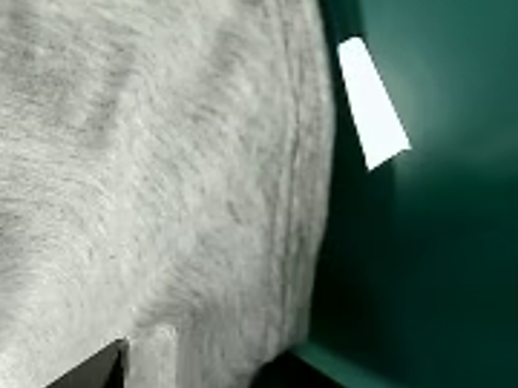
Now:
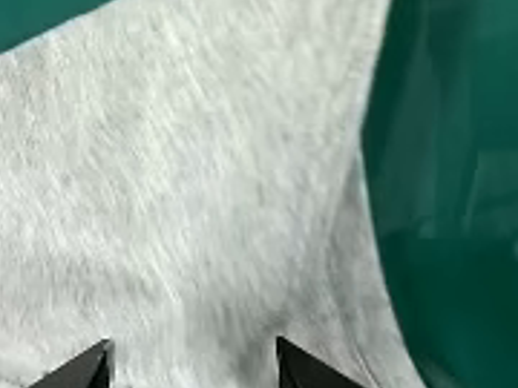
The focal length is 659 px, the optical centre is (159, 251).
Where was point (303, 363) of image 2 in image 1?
on the gripper
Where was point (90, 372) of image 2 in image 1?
on the gripper
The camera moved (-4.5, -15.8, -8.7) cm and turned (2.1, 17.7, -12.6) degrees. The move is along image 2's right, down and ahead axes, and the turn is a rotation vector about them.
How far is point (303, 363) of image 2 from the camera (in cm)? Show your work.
In image 1: it moves with the camera, so can't triangulate
Depth: about 14.7 cm
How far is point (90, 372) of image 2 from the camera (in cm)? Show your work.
In image 1: it moves with the camera, so can't triangulate
Depth: about 14.4 cm
